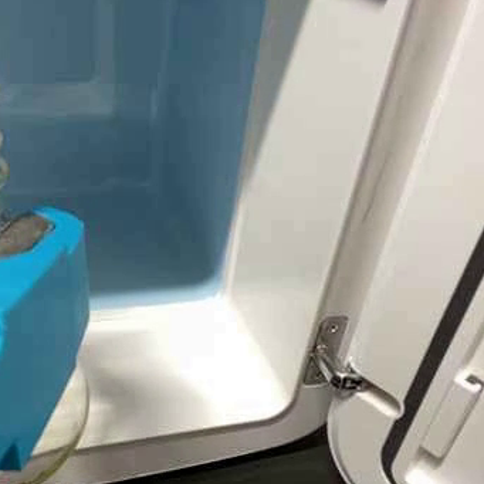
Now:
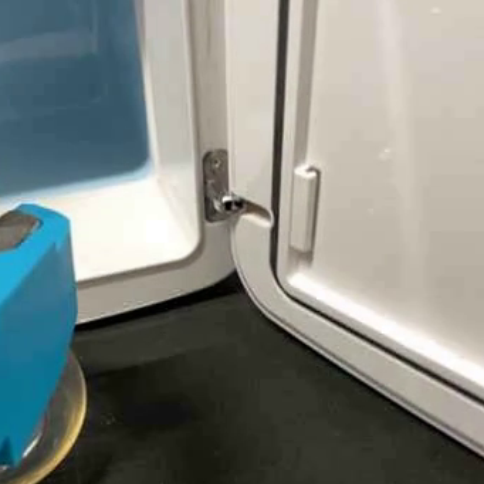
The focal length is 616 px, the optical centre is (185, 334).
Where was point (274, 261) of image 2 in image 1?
[390, 452]
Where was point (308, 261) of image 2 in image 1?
[436, 464]
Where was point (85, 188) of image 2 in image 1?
[140, 299]
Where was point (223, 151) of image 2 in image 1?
[345, 318]
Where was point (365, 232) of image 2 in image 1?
out of view
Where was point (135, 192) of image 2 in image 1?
[199, 315]
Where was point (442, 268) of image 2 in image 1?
out of view
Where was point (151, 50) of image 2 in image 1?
[259, 180]
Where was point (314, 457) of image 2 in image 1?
out of view
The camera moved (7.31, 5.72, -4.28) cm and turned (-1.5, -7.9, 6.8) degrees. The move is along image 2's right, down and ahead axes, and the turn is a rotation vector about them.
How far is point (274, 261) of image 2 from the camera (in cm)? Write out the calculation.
In image 1: (390, 452)
Lens distortion: small
Corrected for the turn = (390, 452) rotated by (1.5, 7.9, -6.8) degrees = (501, 410)
Disparity in x = 501 − 274 = 227 px
Pixels from centre = 501 − 185 = 316 px
Depth = (focal length × move right − pixels from centre × move ahead) ÷ disparity = (616 × 7.31 − 316 × (-4.28)) ÷ 227 = (4502.96 − (-1352.48)) ÷ 227 = 5855.44 ÷ 227 = 25.8 cm
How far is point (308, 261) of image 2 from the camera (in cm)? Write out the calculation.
In image 1: (436, 464)
Lens distortion: small
Corrected for the turn = (436, 464) rotated by (1.5, 7.9, -6.8) degrees = (554, 418)
Disparity in x = 554 − 308 = 246 px
Pixels from centre = 554 − 185 = 369 px
Depth = (focal length × move right − pixels from centre × move ahead) ÷ disparity = (616 × 7.31 − 369 × (-4.28)) ÷ 246 = (4502.96 − (-1579.32)) ÷ 246 = 6082.28 ÷ 246 = 24.7 cm
